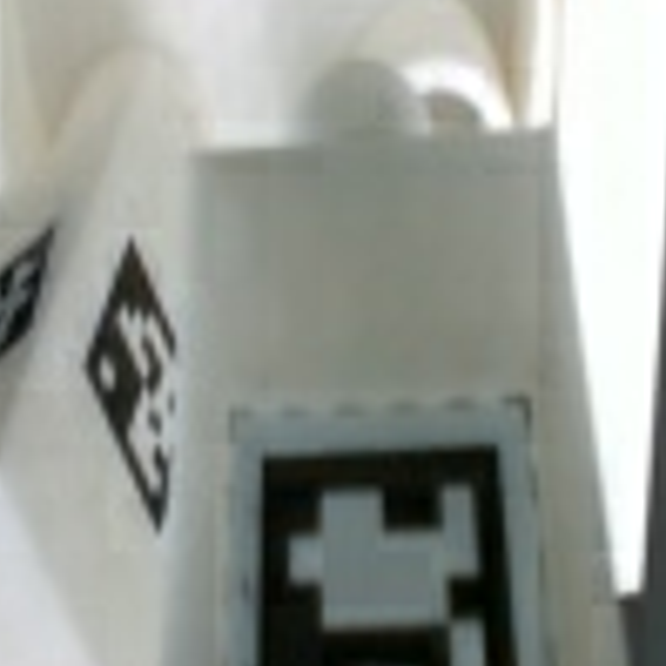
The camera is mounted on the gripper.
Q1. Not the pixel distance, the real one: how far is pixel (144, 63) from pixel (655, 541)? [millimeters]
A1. 139

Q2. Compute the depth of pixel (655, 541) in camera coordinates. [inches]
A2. 10.0

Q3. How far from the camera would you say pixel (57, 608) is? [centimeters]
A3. 14.5

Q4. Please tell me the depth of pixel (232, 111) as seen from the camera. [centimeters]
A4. 21.3

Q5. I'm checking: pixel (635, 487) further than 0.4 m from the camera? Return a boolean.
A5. false

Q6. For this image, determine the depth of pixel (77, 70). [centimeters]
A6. 20.6

